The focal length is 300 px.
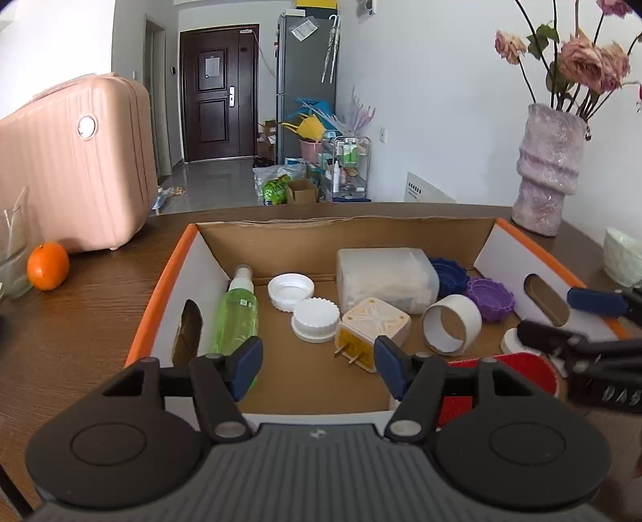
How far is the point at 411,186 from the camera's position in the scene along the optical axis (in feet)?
4.49

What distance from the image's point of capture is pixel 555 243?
0.43 m

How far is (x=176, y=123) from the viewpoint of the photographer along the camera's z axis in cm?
359.6

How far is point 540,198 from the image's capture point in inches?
16.79

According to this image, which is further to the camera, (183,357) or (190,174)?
(190,174)

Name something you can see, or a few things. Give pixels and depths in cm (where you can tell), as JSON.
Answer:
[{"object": "green spray bottle", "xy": [236, 313], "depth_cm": 21.8}, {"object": "open cardboard box", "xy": [161, 297], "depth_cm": 16.1}, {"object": "white ring", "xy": [451, 323]}, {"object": "glass", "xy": [12, 257]}, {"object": "beige plug adapter", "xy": [373, 333]}, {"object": "pink suitcase", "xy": [80, 160], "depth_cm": 25.7}]

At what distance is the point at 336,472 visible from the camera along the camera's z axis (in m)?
0.05

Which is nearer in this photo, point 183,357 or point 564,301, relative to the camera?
point 183,357

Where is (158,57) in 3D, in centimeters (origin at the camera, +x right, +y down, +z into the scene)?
(-199.3, -262.3, 263.4)

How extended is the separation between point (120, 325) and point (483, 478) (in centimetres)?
28.6

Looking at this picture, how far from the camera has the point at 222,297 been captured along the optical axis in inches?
9.95

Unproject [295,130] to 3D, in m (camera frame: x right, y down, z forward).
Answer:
(-0.207, -1.209, 2.431)

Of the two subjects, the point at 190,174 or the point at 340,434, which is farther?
the point at 190,174

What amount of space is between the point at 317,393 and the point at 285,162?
2.83 meters

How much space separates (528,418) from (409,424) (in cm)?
3.1

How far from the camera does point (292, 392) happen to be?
0.19 metres

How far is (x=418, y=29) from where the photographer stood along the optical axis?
1.04 metres

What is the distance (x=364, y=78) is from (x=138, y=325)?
213.5cm
